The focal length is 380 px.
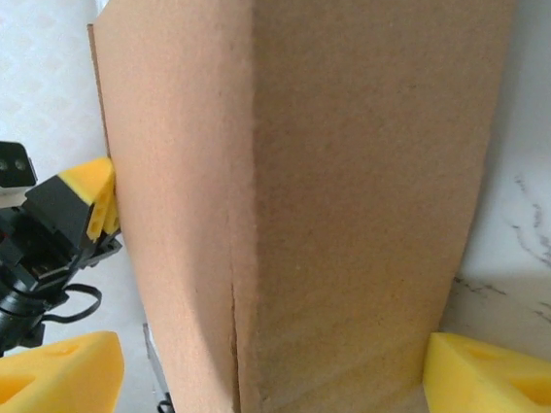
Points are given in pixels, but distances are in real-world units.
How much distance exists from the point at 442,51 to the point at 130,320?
0.803 metres

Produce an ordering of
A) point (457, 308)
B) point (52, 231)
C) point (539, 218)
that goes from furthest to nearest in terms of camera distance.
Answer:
point (52, 231) → point (457, 308) → point (539, 218)

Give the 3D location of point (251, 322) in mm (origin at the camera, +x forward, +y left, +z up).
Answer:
(64, 4, -19)

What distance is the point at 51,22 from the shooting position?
63.0 centimetres

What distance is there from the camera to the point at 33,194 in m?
0.290

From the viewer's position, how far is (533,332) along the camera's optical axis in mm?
83

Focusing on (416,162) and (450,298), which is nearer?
(416,162)

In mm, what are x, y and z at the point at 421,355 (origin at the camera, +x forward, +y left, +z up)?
(93, -35, -36)

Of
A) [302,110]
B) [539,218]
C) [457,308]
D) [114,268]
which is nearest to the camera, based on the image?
[302,110]

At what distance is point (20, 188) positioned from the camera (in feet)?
1.045

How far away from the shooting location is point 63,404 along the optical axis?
0.069 m

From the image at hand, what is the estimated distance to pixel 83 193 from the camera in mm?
280

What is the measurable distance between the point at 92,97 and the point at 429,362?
72.4cm

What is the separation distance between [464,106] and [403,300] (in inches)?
1.61

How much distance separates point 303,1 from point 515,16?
0.174ft

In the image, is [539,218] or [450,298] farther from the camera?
[450,298]

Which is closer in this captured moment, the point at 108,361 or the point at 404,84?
the point at 404,84

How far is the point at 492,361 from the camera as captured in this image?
7.5 centimetres

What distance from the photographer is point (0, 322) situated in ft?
1.026

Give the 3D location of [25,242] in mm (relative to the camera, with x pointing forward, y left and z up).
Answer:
(283, 189, -27)

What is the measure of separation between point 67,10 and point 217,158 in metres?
0.750

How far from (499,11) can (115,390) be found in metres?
0.113

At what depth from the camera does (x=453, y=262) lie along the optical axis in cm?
8.7
